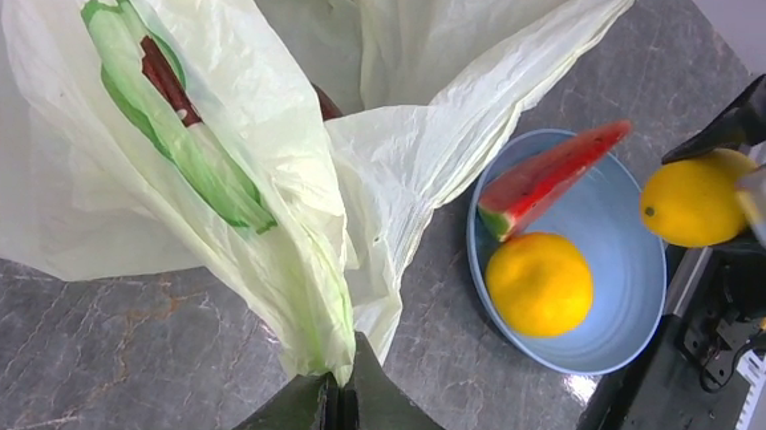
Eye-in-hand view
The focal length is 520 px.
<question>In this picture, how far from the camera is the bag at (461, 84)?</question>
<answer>The camera is 19.5 centimetres from the bag at (461, 84).</answer>
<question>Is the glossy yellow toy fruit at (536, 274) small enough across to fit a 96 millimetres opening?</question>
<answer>yes</answer>
